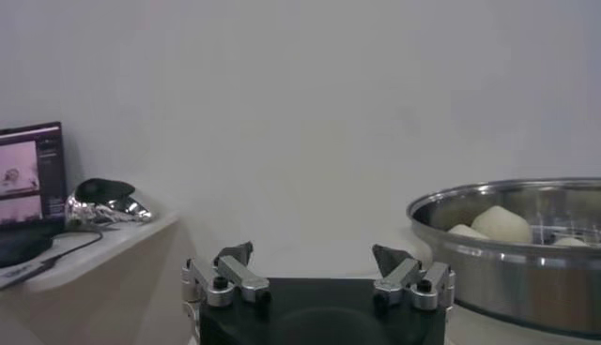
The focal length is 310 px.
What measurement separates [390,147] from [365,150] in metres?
0.053

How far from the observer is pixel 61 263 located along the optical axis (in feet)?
1.420

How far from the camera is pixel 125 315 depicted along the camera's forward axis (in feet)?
2.378

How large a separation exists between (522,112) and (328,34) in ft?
1.453

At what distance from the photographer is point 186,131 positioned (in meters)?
0.686

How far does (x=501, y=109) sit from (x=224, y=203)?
0.631 metres

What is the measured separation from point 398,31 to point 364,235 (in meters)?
0.446

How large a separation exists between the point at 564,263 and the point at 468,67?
53.4 cm

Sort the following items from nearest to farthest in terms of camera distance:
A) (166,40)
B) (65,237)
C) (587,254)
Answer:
(587,254) < (65,237) < (166,40)

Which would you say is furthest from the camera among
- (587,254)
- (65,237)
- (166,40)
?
(166,40)

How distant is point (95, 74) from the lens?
2.274 feet

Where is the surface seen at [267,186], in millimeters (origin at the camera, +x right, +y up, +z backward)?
(-80, -24, -685)

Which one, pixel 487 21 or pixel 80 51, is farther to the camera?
pixel 80 51

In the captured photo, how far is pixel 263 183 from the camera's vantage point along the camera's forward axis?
685mm

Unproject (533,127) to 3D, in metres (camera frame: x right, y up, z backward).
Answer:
(0.486, 0.100, -0.643)

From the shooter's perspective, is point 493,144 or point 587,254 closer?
point 587,254

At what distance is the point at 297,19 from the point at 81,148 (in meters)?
0.572

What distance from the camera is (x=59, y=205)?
0.687 m

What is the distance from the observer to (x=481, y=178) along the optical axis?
2.166ft

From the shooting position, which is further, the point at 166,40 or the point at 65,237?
the point at 166,40

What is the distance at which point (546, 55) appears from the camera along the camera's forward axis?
0.631m

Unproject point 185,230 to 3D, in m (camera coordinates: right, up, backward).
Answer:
(-0.269, -0.125, -0.703)

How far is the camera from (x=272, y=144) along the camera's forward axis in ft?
2.224
